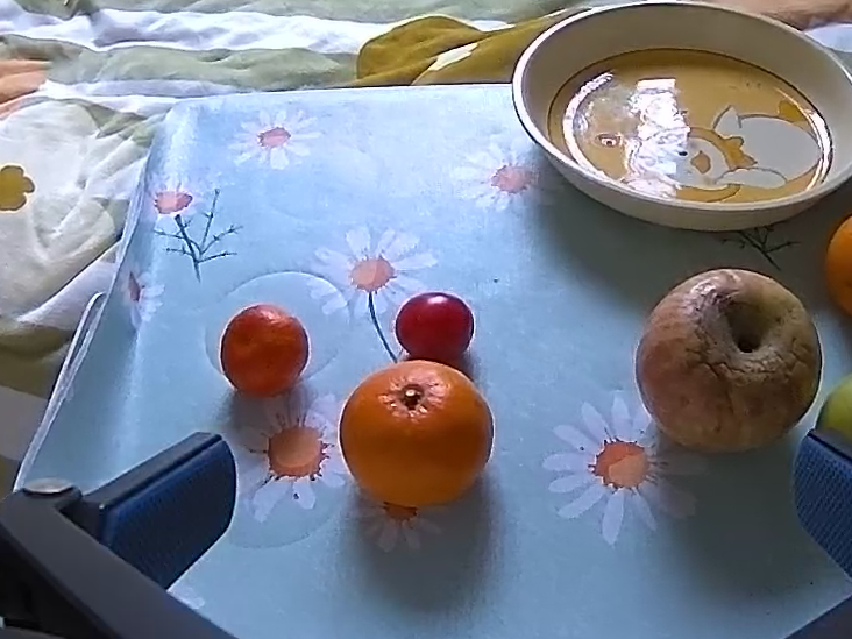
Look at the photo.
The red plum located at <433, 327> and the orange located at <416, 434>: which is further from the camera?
I'd go with the red plum.
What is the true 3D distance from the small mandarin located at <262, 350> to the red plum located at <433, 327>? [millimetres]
They're about 74 millimetres apart.
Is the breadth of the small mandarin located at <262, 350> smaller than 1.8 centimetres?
no
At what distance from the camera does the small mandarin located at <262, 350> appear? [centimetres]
Close to 35.2 centimetres.
